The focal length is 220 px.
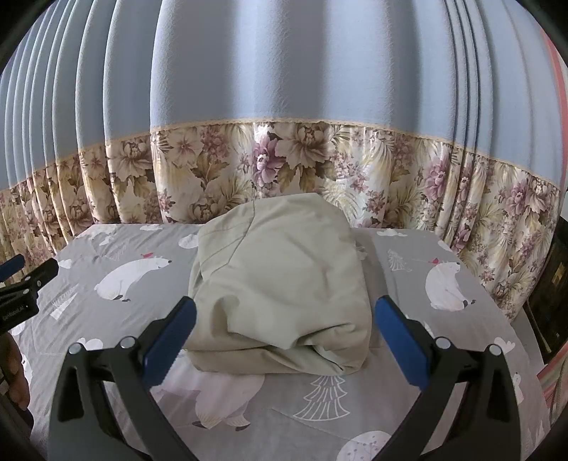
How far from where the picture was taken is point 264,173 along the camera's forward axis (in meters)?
0.497

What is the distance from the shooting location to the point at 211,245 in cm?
30.3

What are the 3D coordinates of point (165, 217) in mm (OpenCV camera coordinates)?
(-311, -40, 513)

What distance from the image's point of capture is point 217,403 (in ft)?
0.529

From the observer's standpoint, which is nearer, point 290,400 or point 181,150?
point 290,400

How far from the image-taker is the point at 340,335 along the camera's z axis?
16.8cm

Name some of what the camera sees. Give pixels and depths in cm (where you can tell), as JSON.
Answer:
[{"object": "polar-bear bedsheet", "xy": [467, 328]}, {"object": "floral curtain", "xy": [320, 170], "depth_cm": 56.4}, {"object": "folded pale-green garment", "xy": [280, 284], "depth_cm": 21.9}]

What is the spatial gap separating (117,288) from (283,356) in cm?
30.8

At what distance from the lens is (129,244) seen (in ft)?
1.379

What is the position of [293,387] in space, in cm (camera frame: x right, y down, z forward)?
(0.9, 15.7, 18.2)

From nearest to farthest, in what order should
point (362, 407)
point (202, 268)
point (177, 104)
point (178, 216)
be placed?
point (362, 407)
point (202, 268)
point (177, 104)
point (178, 216)

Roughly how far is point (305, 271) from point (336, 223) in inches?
4.52

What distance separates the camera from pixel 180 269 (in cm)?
35.5

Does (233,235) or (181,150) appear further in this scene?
(181,150)

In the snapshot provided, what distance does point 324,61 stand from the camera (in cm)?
40.2

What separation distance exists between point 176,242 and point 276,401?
37.8 cm

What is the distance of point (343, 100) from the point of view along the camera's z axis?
1.433 feet

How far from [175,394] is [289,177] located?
1.594 ft
